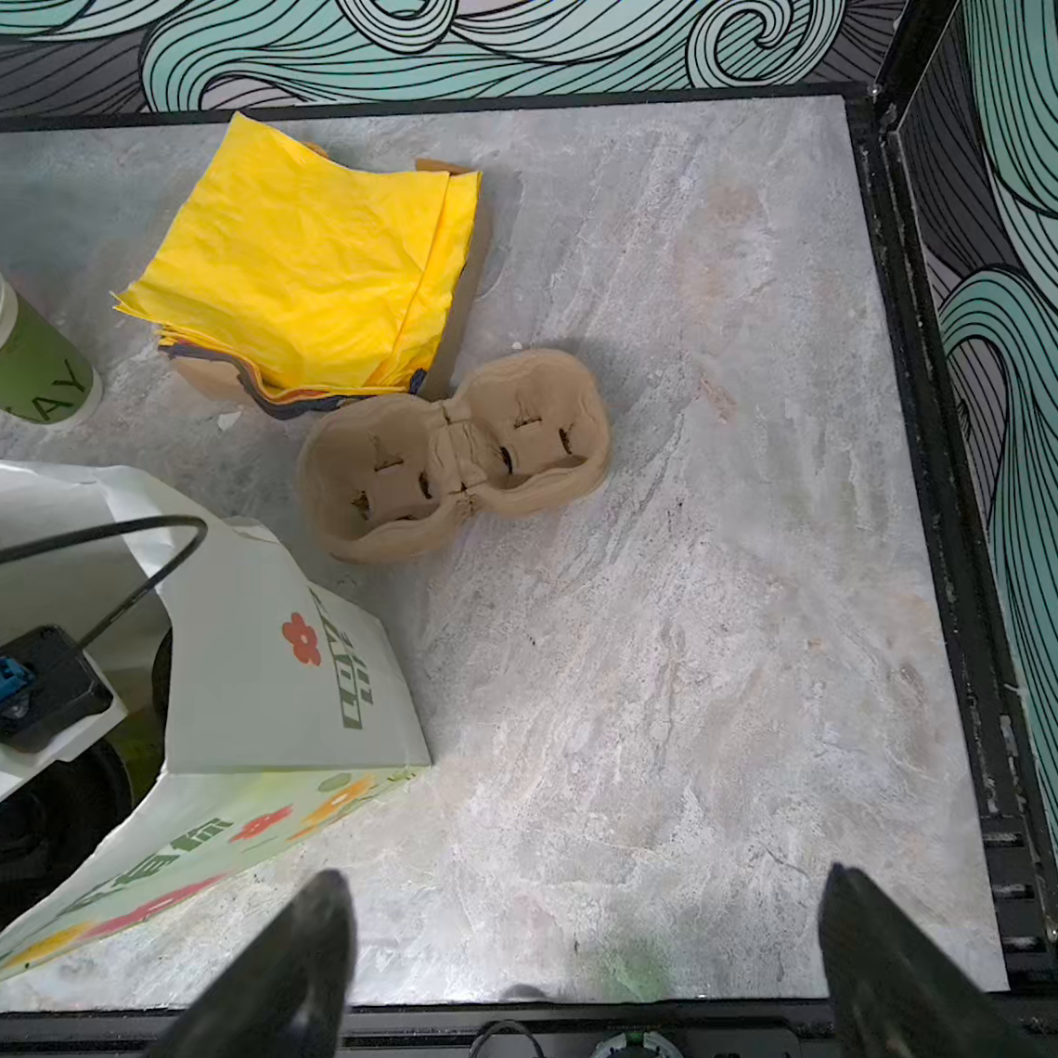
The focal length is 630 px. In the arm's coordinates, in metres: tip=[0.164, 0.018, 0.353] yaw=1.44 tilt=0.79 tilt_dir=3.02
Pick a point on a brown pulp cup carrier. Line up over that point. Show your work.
Brown pulp cup carrier: at (406, 461)
Where the gripper would land: (580, 807)
Error right in the image: about -0.133 m
Error up in the image: about 0.229 m
Image right, in the arm's axes = (cos(yaw), sin(yaw)) = (cos(1.44), sin(1.44)) = (0.130, 0.991)
Image up, in the arm's axes = (-sin(yaw), cos(yaw)) = (-0.991, 0.130)
Move = error right * image right + error up * image up = -0.133 * (0.130, 0.991) + 0.229 * (-0.991, 0.130) = (-0.244, -0.102) m
Target = tip + move = (0.164, 0.018) + (-0.244, -0.102) = (-0.080, -0.084) m
Length of the move = sqrt((-0.244)^2 + (-0.102)^2) = 0.264 m
Lined up to begin with (within 0.02 m)? 0.264 >= 0.02, so no
